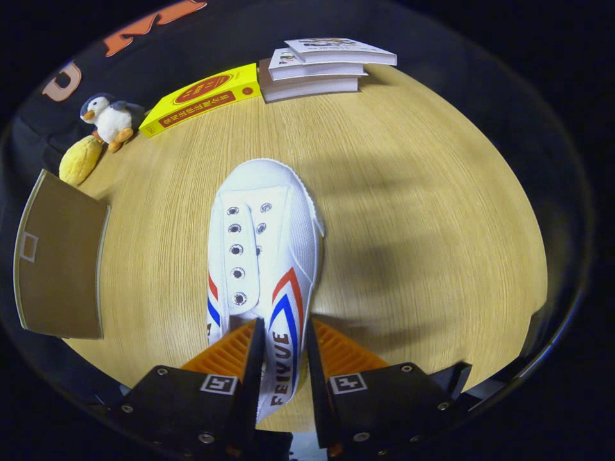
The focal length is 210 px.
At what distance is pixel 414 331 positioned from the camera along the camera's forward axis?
0.129 meters

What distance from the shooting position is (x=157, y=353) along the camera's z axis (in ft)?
0.459

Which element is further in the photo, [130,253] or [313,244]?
[130,253]

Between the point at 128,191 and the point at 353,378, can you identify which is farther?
the point at 128,191

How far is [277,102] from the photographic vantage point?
0.264 metres

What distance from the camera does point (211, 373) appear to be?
0.069 m

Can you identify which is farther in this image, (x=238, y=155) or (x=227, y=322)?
(x=238, y=155)

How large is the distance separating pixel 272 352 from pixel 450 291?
0.480 ft

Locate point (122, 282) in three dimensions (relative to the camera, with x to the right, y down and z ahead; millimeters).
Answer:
(-228, 72, 179)

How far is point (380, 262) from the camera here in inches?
6.12

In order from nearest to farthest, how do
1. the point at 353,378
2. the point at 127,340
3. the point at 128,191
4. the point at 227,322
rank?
the point at 353,378, the point at 227,322, the point at 127,340, the point at 128,191

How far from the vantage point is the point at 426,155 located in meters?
0.192

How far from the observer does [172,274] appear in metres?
0.173

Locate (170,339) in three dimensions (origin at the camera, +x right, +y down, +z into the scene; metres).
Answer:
(-0.131, 0.123, 0.146)

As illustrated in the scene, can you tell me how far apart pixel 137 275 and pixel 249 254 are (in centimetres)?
16.6

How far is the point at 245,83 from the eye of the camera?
25.3 cm

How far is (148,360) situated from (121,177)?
1.184 ft

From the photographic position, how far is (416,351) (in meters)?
0.122

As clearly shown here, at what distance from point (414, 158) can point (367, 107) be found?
11.7 cm

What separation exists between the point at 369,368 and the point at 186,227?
0.695 ft

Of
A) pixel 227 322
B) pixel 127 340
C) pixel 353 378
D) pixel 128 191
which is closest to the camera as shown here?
pixel 353 378

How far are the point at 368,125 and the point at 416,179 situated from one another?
4.00 inches

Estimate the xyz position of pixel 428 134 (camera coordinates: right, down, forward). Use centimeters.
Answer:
(15.5, -13.7, 20.4)
